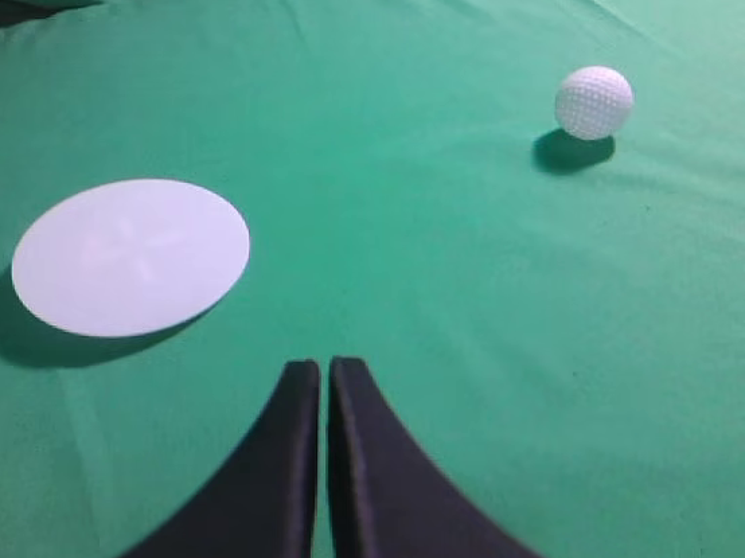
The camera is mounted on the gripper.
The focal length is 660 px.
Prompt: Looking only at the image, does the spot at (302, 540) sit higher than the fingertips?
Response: No.

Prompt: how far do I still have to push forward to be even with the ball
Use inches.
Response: 10.3 inches.

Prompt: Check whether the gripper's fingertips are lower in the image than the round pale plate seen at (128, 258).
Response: Yes.

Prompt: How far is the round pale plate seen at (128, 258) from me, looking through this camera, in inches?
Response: 13.4 inches.

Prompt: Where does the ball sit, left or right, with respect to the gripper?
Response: Right.

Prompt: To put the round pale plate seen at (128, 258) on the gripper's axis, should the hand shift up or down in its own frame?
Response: Down.

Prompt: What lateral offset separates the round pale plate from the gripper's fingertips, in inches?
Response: Left 3.9 inches.

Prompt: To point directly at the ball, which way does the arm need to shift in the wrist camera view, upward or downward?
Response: Up.

